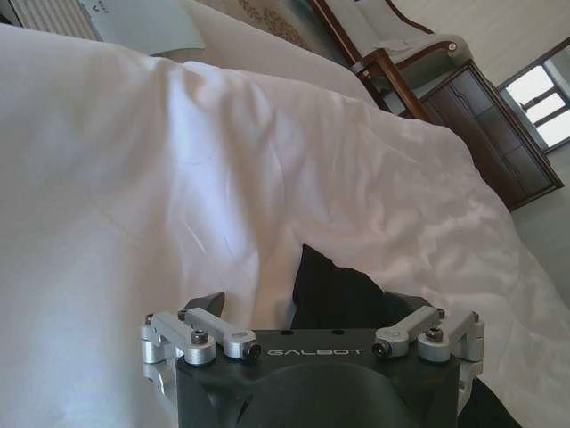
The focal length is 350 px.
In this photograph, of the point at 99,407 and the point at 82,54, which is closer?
the point at 99,407

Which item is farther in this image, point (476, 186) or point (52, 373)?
point (476, 186)

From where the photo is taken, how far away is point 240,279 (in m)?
0.231

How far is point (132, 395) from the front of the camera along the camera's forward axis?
0.512ft

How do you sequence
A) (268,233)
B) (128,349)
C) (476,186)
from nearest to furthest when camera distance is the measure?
(128,349) < (268,233) < (476,186)

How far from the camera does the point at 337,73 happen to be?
1.346m

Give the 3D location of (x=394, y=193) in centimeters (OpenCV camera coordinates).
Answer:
(16.7, -4.0, 54.3)

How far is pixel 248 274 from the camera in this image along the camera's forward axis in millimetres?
235

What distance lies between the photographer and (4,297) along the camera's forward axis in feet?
0.464

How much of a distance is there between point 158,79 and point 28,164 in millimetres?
104

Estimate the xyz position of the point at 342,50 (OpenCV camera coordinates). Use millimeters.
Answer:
(473, -1433, 2982)

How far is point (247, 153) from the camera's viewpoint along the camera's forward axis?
0.278 m

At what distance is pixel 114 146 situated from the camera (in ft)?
0.644

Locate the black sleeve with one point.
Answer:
(338, 289)

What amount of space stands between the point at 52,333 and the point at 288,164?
0.221 meters

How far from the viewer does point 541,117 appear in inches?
111.64

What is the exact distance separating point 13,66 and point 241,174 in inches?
5.57

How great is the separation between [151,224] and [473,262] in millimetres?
616
